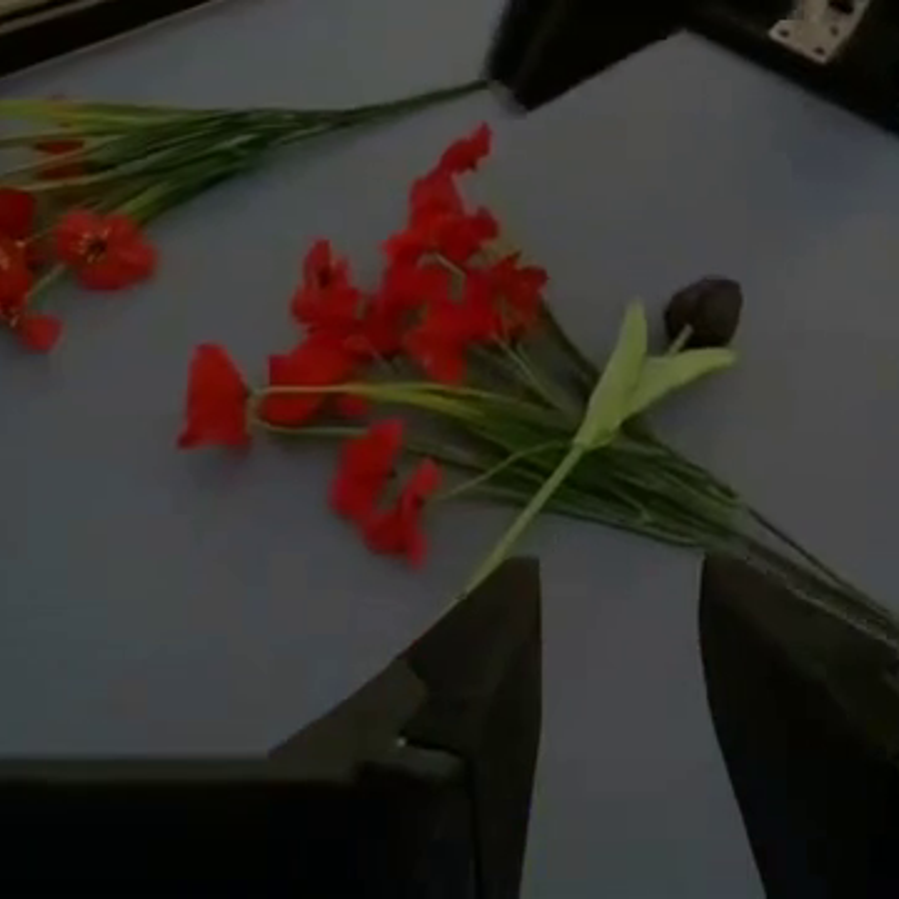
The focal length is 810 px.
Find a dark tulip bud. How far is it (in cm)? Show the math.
Location: (705, 308)
Edge pixels: (665, 313), (740, 313)
Apparent size = 740 − 665 = 75 px
Physical size ≈ 3.6 cm
Distance = focal length × physical size / apparent size = 810 × 3.6 / 75 = 38.9 cm
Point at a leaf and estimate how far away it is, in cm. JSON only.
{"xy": [677, 370], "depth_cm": 35.0}
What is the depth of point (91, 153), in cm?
34.7
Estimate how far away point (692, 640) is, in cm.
29.8
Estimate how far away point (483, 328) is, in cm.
32.7
